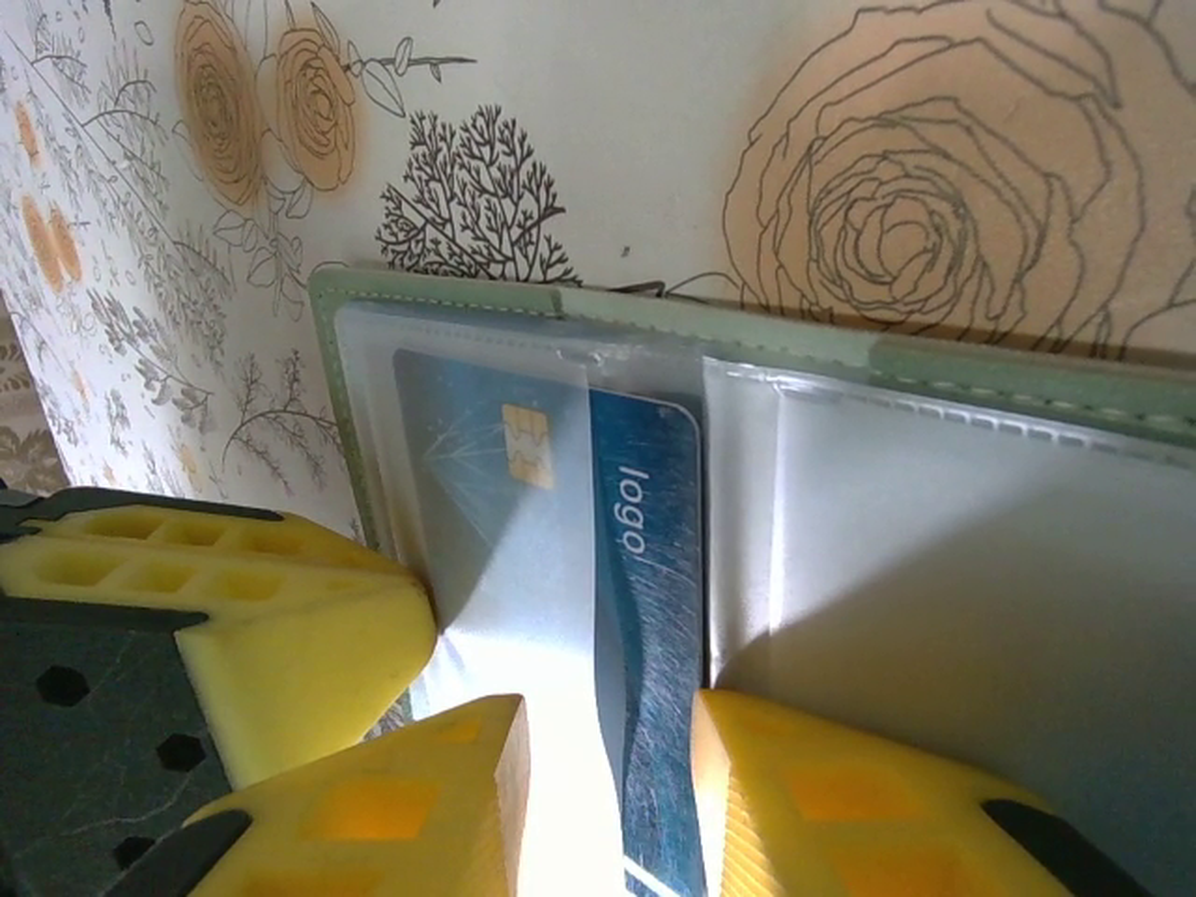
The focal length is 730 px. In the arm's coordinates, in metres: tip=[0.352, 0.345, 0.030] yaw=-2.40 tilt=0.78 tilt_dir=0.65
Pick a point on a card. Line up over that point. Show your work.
Card: at (645, 563)
Going straight down, the gripper lands at: (654, 694)
Error right in the image: about -0.002 m
Error up in the image: about 0.020 m
Image right, in the arm's axes = (cos(yaw), sin(yaw)) = (cos(-2.40), sin(-2.40)) = (-0.737, -0.675)
Image up, in the arm's axes = (-sin(yaw), cos(yaw)) = (0.675, -0.737)
Move = error right * image right + error up * image up = -0.002 * (-0.737, -0.675) + 0.020 * (0.675, -0.737) = (0.015, -0.013) m
Goal = tip + move = (0.352, 0.345) + (0.015, -0.013) = (0.367, 0.332) m
Length of the move = sqrt(0.015^2 + (-0.013)^2) = 0.01985 m
Already lined up (within 0.02 m)? 0.01985 < 0.02, so yes
